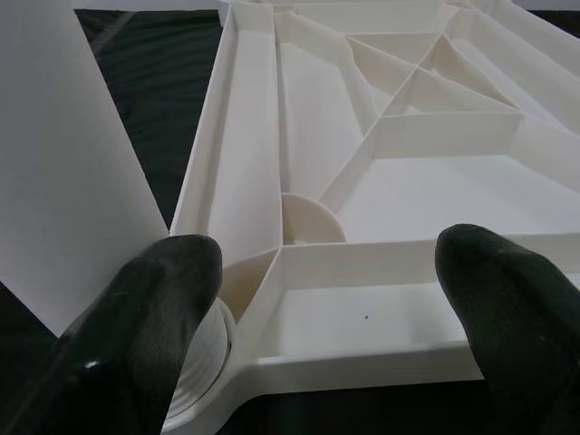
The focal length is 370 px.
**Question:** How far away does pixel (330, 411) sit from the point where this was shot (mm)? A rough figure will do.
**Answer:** Approximately 119 mm.

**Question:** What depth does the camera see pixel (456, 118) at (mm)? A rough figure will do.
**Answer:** Approximately 196 mm.

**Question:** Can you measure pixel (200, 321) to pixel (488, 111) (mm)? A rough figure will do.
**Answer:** Approximately 187 mm.

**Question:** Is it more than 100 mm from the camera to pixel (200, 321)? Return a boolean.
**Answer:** False

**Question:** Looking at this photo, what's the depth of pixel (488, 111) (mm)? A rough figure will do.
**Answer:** Approximately 196 mm.

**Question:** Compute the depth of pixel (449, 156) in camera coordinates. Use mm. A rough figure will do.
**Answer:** Approximately 207 mm.

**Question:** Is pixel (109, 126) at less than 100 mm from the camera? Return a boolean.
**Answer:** True

